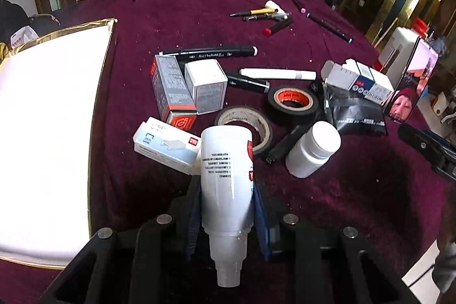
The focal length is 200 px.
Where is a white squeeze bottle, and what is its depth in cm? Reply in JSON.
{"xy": [227, 167], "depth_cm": 10.3}
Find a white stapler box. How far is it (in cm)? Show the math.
Position in the image: (167, 144)
Edges: (163, 164), (178, 128)
Apparent size = √((178 − 163)² + (164 − 128)²) = 39 px
Real size ≈ 3.4 cm
Depth = focal length × real size ÷ apparent size = 200 × 3.4 ÷ 39 = 17.4 cm
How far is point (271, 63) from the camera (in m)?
0.294
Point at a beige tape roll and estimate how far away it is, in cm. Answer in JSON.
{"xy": [246, 119], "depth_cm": 21.4}
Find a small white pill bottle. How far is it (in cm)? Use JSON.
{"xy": [313, 149], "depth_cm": 15.3}
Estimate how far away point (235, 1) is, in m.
0.441
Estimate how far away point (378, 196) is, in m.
0.187
